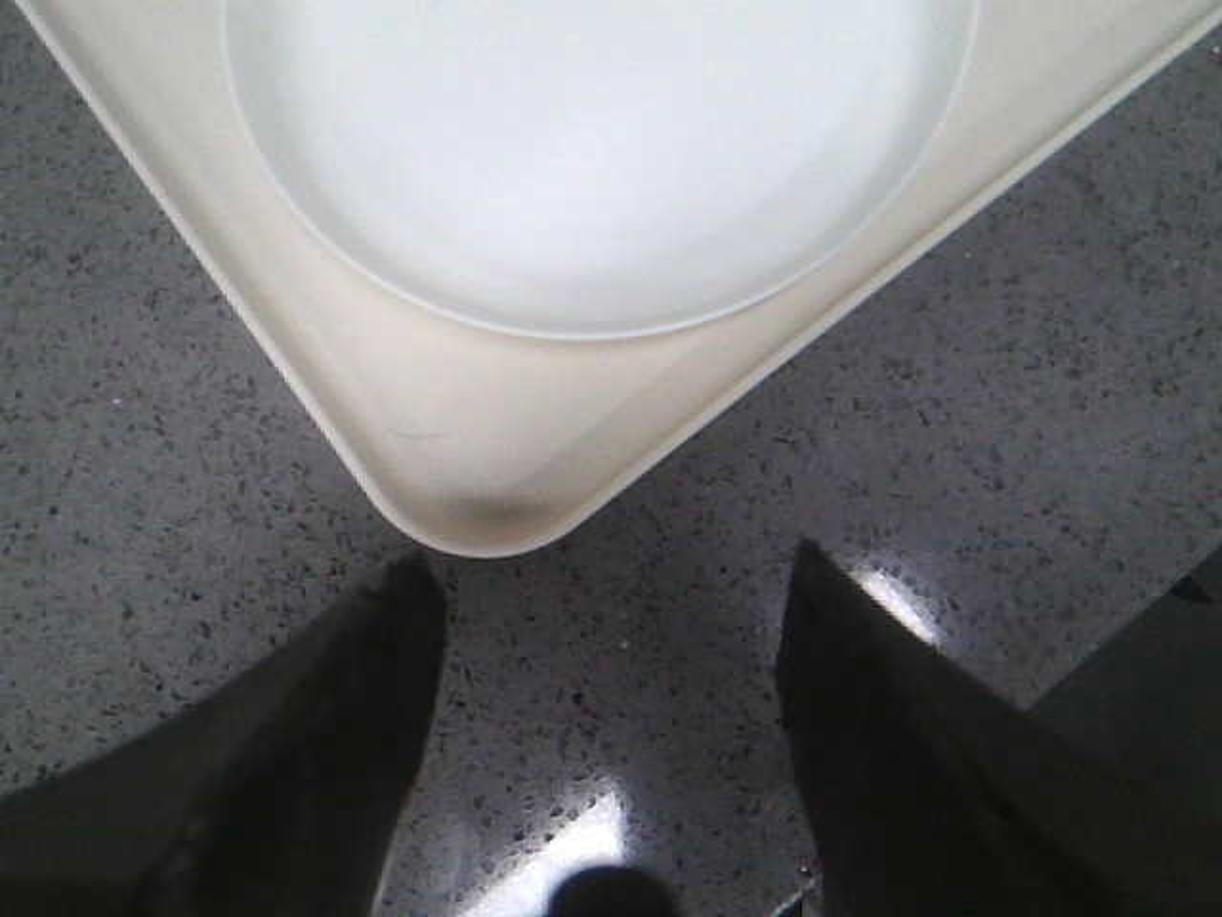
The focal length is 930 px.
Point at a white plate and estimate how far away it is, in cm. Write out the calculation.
Position in the image: (541, 167)
Edge pixels: (270, 169), (911, 169)
Apparent size = 911 − 270 = 641 px
Physical size ≈ 15.8 cm
Depth = focal length × physical size / apparent size = 930 × 15.8 / 641 = 22.9 cm
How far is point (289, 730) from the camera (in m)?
0.081
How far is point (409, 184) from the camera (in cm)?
24.5
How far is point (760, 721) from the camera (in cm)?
21.3
